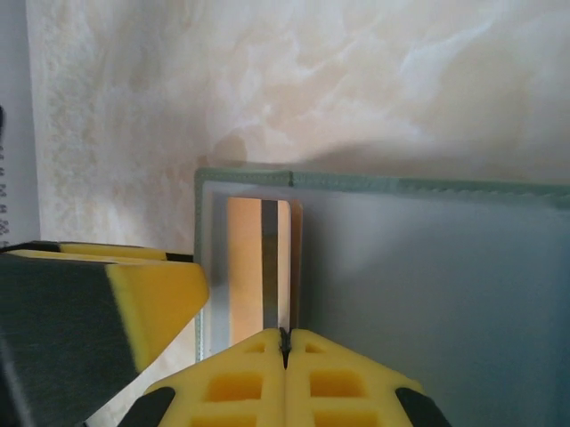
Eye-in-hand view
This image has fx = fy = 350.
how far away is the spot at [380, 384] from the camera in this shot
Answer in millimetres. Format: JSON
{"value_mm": 64}

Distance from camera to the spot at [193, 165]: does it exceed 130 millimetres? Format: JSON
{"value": true}

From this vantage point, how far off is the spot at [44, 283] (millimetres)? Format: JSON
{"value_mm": 100}

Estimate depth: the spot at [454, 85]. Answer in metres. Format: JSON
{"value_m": 0.08}

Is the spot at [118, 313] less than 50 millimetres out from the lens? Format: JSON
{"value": false}

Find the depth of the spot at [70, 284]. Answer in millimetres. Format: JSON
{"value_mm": 102}

